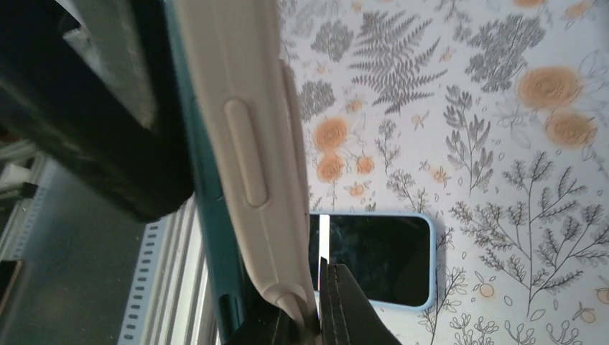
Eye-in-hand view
How do point (290, 34) and point (447, 314) compare, which is closer to the camera?
Point (447, 314).
Need to know the nearer one: point (498, 89) or point (103, 256).
point (498, 89)
From the camera, how far is point (446, 206)?
I'd say 0.256 m.
